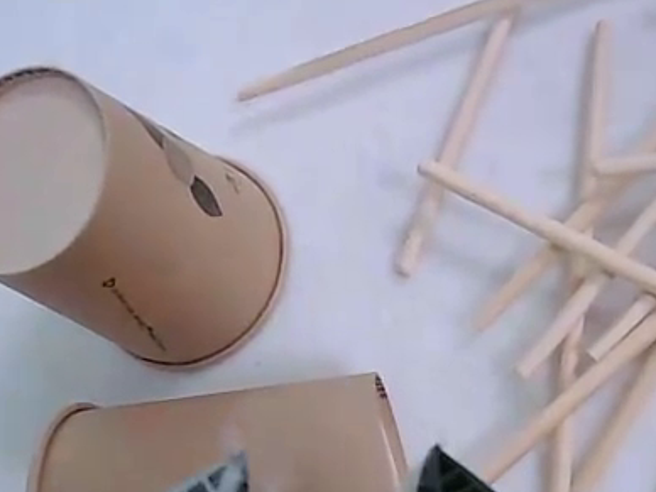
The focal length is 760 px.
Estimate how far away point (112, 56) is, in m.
0.255
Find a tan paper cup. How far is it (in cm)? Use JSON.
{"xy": [71, 198], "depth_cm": 16.1}
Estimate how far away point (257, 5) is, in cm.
24.4
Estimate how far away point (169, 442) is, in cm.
17.7
